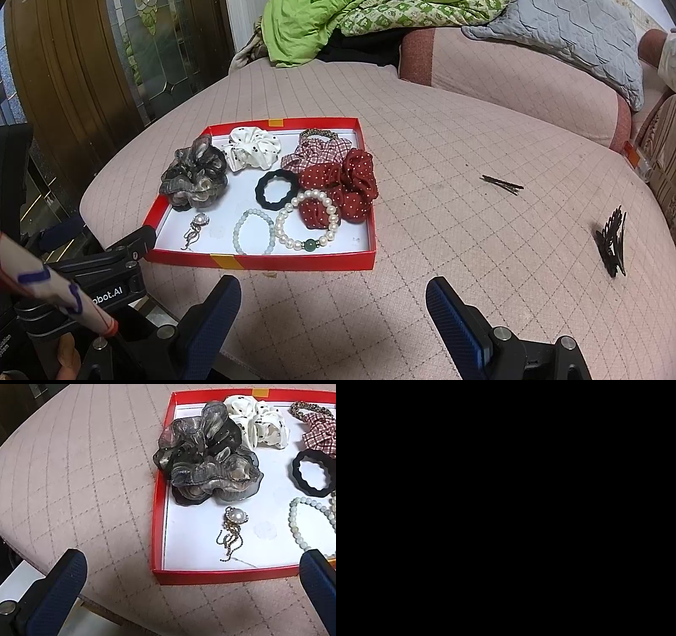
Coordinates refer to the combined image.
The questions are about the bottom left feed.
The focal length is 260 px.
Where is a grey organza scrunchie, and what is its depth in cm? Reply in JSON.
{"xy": [207, 459], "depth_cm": 21.5}
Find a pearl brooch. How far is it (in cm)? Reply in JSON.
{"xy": [234, 518], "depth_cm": 21.7}
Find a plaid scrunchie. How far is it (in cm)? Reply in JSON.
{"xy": [333, 434], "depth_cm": 26.3}
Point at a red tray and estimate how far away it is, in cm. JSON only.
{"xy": [226, 577], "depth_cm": 17.8}
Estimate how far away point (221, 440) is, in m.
0.24
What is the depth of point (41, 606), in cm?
6.5
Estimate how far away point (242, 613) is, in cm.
18.0
